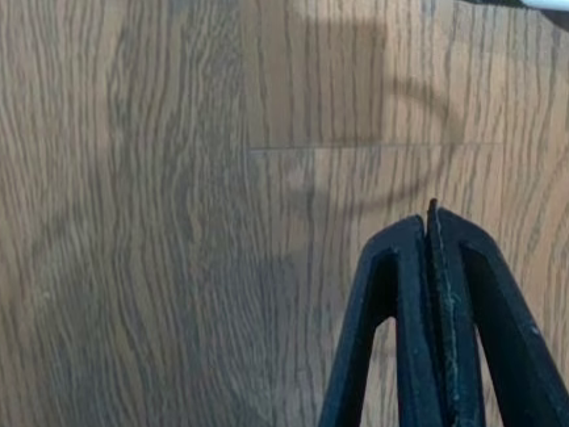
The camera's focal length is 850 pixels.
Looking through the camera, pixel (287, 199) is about 43.1 cm away.
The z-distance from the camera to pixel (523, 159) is 41.3 cm.
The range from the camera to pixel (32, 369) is 48.0 cm.
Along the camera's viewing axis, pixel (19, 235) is 45.3 cm out.
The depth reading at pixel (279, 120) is 41.8 cm.
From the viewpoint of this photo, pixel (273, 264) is 44.4 cm away.
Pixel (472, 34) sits 39.6 cm from the camera.
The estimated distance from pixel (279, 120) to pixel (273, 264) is 7.8 cm.
